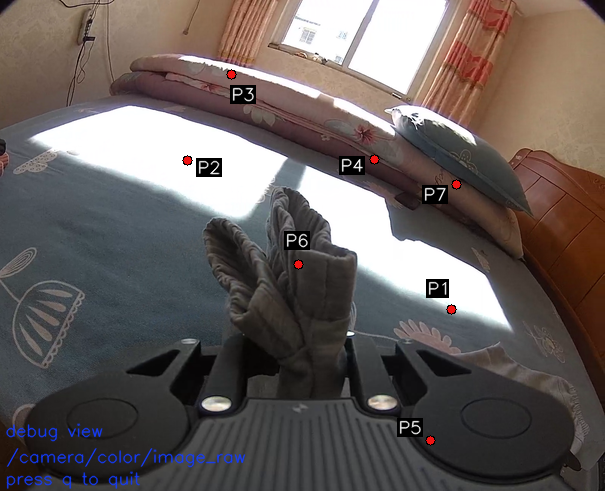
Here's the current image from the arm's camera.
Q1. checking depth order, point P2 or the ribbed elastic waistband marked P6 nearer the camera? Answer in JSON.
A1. {"result": "ribbed elastic waistband marked P6"}

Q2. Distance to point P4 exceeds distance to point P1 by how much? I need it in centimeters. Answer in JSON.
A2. {"result_cm": 48.2}

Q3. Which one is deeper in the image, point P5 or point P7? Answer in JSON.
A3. {"result": "point P7"}

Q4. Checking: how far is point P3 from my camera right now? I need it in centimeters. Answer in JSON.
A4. {"result_cm": 88.5}

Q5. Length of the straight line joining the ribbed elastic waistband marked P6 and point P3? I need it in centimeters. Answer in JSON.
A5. {"result_cm": 107.6}

